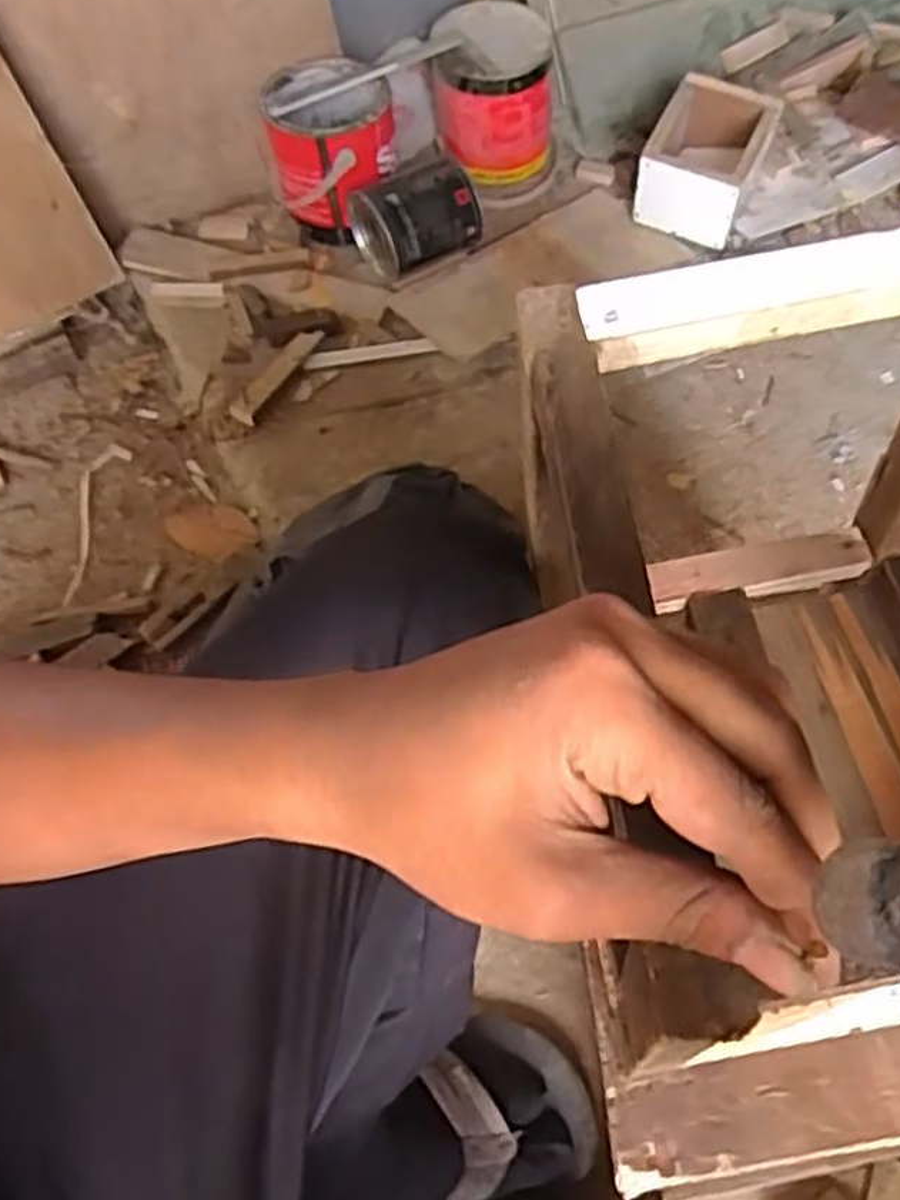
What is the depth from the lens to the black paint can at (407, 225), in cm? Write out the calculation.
Edges: (353, 242), (475, 194)
Actual size parallel to the image plane ≈ 15.6 cm
Size in pixels = √((475 − 353)² + (242 − 194)²) = 131 px
Focal length ≈ 950 px
Depth = focal length × actual size / size in pixels = 950 × 15.6 / 131 = 113.1 cm
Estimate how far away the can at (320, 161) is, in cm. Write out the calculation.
Edges: (331, 57), (331, 244)
Actual size parallel to the image plane ≈ 22.7 cm
Size in pixels = 244 − 57 = 187 px
Depth = focal length × actual size / size in pixels = 950 × 22.7 / 187 = 115.3 cm
